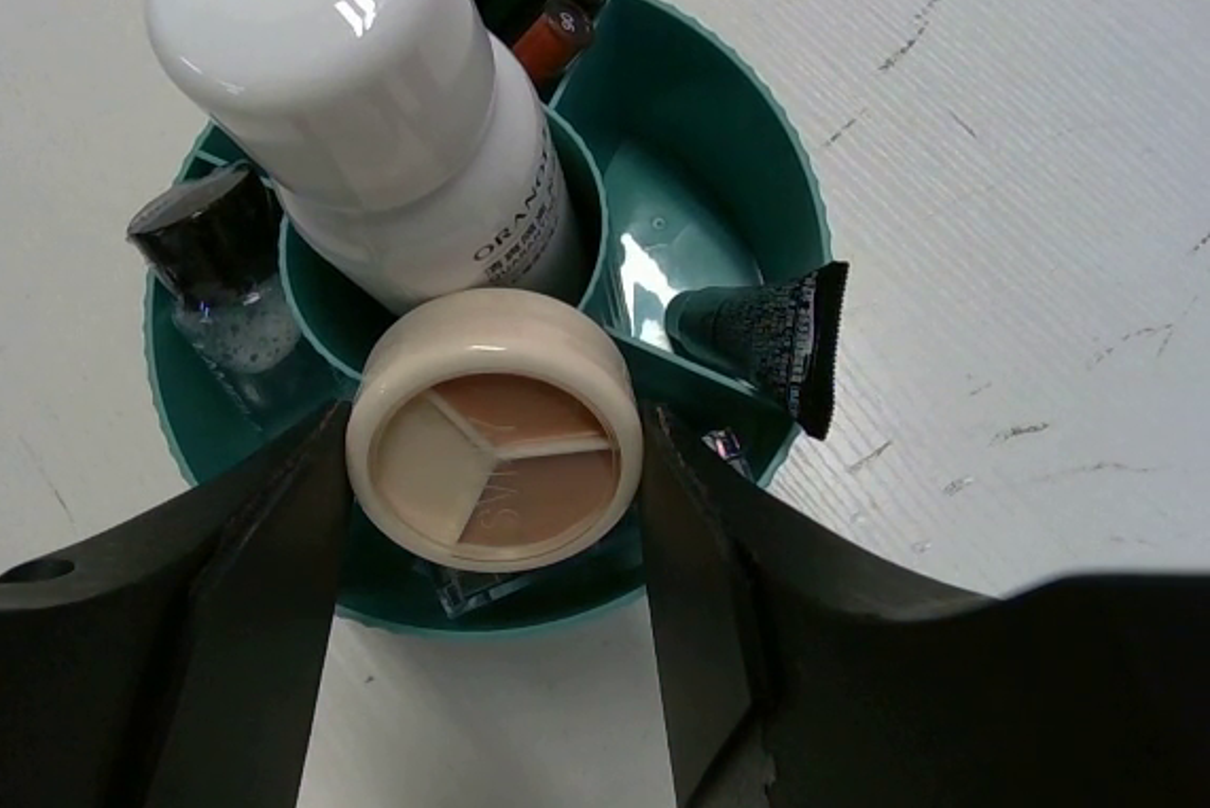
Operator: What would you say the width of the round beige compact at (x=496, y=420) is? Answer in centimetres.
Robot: I'd estimate 4.6 centimetres.
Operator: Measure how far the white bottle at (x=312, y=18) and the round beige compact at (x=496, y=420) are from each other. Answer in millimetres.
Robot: Straight line: 72 millimetres.
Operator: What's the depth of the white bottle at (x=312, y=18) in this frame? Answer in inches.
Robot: The depth is 3.4 inches.
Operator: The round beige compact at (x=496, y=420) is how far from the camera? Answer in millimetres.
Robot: Maybe 137 millimetres.
